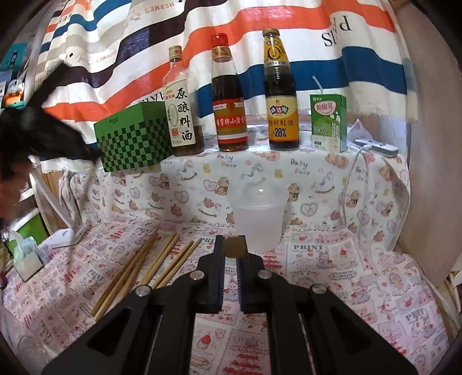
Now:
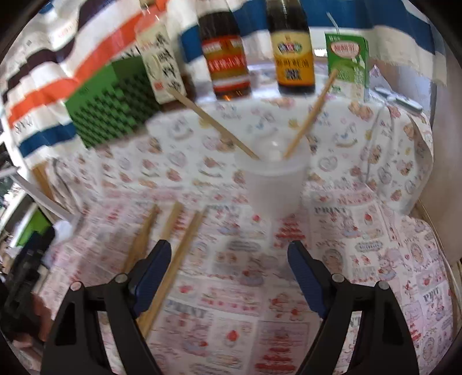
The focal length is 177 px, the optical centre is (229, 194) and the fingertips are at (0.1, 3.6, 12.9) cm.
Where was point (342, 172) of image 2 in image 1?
[323, 216]
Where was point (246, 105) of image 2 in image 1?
[241, 156]
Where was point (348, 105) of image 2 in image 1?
[325, 156]
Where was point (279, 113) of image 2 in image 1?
[266, 164]
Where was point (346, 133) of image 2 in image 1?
[323, 181]
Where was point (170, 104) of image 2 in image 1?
[181, 149]
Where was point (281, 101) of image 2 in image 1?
[268, 154]
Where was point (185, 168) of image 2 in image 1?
[186, 206]
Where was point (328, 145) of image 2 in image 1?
[308, 192]
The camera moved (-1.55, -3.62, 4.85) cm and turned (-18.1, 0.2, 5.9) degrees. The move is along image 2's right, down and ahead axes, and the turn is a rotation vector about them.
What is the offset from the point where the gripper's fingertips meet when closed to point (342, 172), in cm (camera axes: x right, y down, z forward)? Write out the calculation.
Match in image 1: (323, 216)
Lens distortion: too large to triangulate
Depth ≈ 26.4 cm
Right of the camera ≈ 19.9 cm
Down from the camera ≈ -4.0 cm
Offset = (right, down, depth) - fingertips = (19.9, -4.0, 26.4) - (0.1, 3.6, 12.9) = (19.8, -7.6, 13.5) cm
Between the fingers? no
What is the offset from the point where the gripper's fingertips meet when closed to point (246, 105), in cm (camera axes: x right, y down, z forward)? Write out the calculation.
Match in image 1: (241, 156)
Lens distortion: too large to triangulate
Depth ≈ 22.4 cm
Right of the camera ≈ 2.3 cm
Down from the camera ≈ -12.5 cm
Offset = (right, down, depth) - fingertips = (2.3, -12.5, 22.4) - (0.1, 3.6, 12.9) = (2.2, -16.1, 9.5) cm
Between the fingers? no
